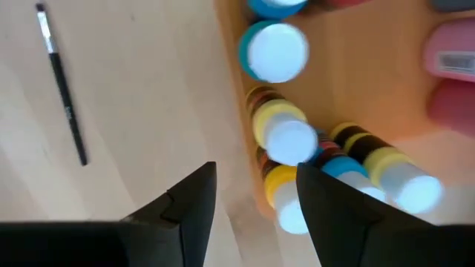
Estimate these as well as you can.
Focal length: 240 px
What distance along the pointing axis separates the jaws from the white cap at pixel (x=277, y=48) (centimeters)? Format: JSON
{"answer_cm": 2.2}
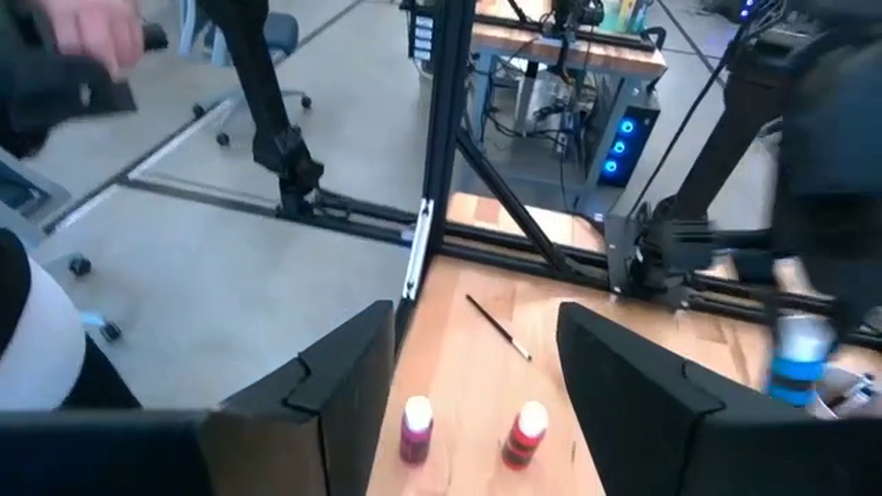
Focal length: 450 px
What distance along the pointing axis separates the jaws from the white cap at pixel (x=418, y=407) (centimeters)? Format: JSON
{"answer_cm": 26.5}
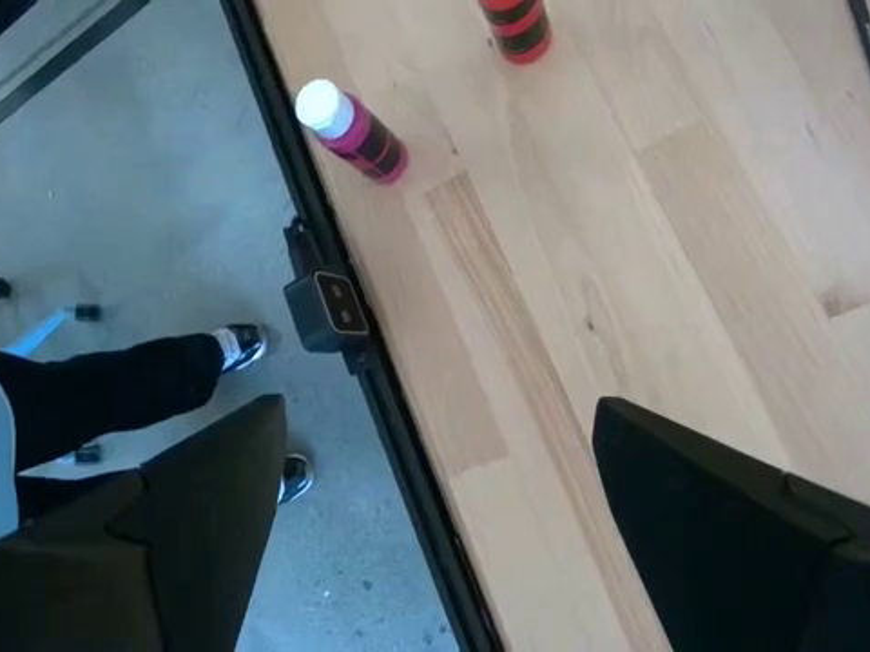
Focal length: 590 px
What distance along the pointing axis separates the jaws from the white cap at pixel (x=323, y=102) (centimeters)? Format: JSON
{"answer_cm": 24.5}
